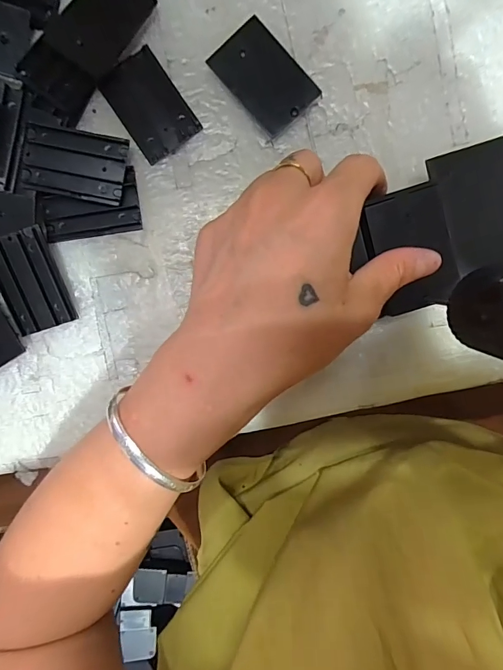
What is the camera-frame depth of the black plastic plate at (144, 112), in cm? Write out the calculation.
Edges: (119, 62), (178, 149)
Real size across the line of sight: about 5.8 cm
Size in pixels = sqrt((178 - 119)^2 + (149 - 62)^2) = 105 px
Focal length: about 410 px
Depth = focal length * real size / size in pixels = 410 * 5.8 / 105 = 22.6 cm
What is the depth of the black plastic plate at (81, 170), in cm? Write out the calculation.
Edges: (21, 153), (126, 174)
Real size across the line of sight: about 5.9 cm
Size in pixels = sqrt((126 - 21)^2 + (174 - 153)^2) = 107 px
Depth = focal length * real size / size in pixels = 410 * 5.9 / 107 = 22.6 cm
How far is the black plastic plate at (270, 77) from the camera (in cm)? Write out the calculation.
Edges: (229, 37), (298, 117)
Real size across the line of sight: about 5.8 cm
Size in pixels = sqrt((298 - 229)^2 + (117 - 37)^2) = 106 px
Depth = focal length * real size / size in pixels = 410 * 5.8 / 106 = 22.4 cm
